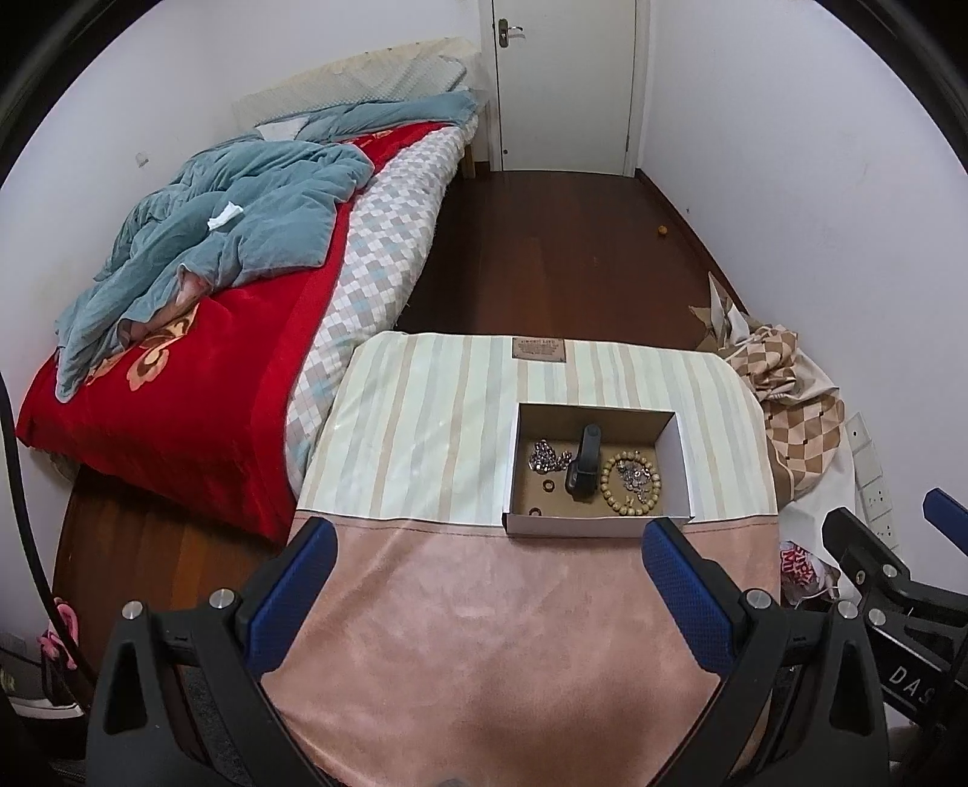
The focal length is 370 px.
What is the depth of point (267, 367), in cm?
45.2
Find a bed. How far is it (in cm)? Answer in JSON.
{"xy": [200, 291], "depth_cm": 58.3}
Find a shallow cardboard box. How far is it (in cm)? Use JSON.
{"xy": [681, 467], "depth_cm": 33.8}
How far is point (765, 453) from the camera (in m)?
0.405
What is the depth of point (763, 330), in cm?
85.2
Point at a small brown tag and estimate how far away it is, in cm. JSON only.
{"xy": [540, 350], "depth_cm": 51.7}
